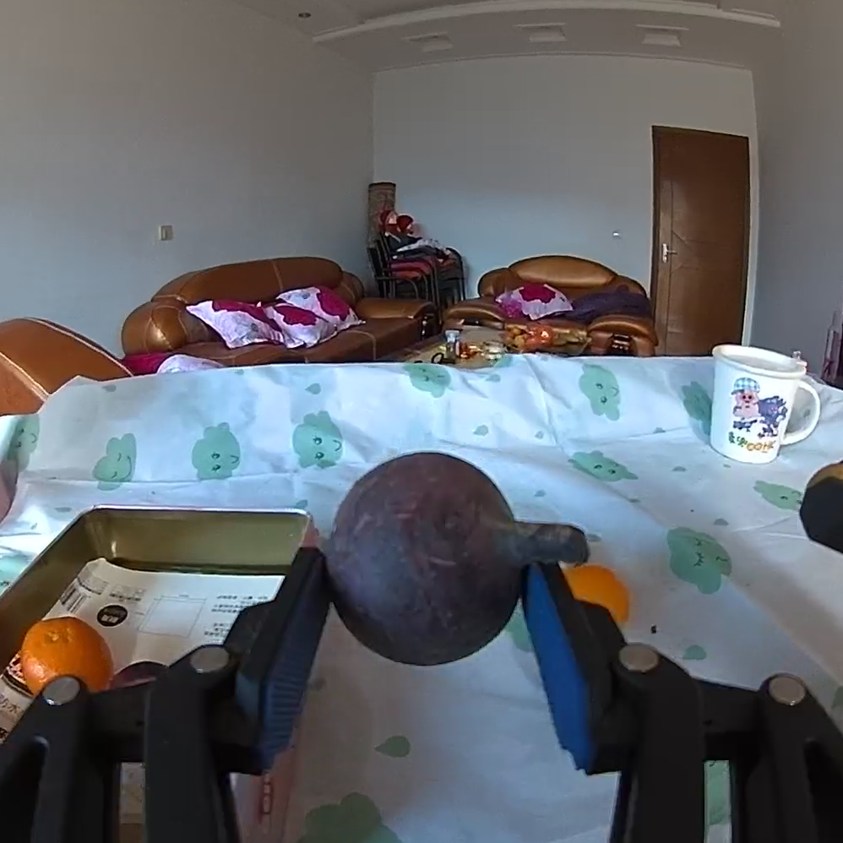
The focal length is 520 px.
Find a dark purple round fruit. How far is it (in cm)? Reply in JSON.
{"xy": [427, 551], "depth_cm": 10.0}
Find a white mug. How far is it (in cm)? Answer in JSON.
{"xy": [760, 383], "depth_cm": 39.4}
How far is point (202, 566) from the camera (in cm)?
28.6
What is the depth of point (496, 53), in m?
3.757
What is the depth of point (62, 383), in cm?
103.5
